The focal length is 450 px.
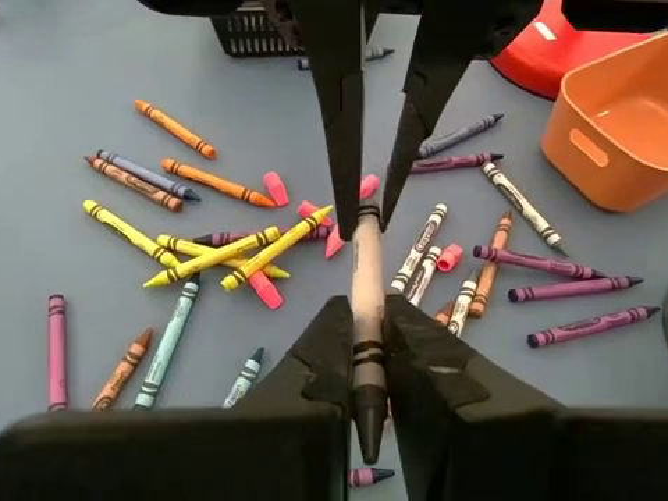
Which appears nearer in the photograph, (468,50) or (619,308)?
(468,50)

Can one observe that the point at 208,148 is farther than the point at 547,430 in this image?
Yes

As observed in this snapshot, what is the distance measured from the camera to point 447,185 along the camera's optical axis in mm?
342

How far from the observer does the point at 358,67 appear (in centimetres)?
12.9

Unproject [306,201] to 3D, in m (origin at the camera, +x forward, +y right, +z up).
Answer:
(0.329, -0.020, 0.036)

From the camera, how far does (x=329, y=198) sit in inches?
13.02

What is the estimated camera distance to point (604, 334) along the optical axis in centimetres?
28.5

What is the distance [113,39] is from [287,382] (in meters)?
0.463

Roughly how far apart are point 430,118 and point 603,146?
9.03 inches

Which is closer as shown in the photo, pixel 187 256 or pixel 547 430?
pixel 547 430

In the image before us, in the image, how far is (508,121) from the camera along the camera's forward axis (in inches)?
15.05

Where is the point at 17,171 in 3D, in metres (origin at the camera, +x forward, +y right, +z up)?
(0.332, -0.238, 0.059)

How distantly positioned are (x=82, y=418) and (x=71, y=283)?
29.2 cm

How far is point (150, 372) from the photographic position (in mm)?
251

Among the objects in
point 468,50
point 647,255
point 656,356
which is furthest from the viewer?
point 647,255

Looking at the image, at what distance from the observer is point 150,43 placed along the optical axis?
1.373 ft

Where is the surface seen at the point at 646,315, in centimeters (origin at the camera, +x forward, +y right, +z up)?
(28.9, 19.7, -4.1)

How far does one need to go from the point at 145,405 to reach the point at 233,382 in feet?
0.157

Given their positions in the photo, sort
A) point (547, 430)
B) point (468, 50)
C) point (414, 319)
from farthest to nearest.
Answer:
point (468, 50) > point (414, 319) > point (547, 430)

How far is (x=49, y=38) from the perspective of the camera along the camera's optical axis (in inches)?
16.47

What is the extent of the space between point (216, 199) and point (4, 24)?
315 mm

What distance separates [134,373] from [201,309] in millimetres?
52

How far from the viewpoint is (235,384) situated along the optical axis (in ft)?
0.824
